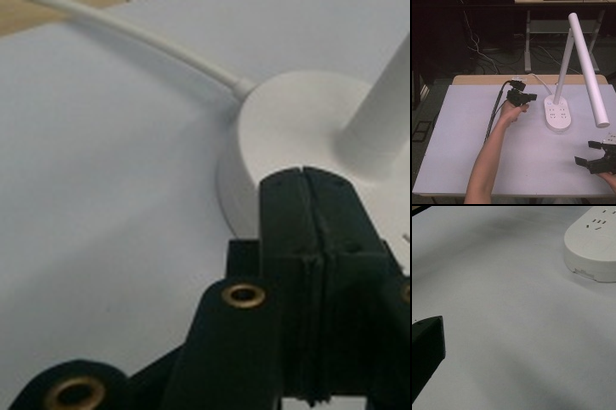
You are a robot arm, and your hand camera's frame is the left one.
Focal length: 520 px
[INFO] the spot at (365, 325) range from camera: 3.1 in.
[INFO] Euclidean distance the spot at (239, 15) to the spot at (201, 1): 0.9 in.
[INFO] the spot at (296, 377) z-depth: 3.2 in.
